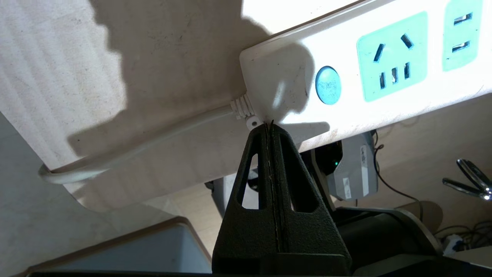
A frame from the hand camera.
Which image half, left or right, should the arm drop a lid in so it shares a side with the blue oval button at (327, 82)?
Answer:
right
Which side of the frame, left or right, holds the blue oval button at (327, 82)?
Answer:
right
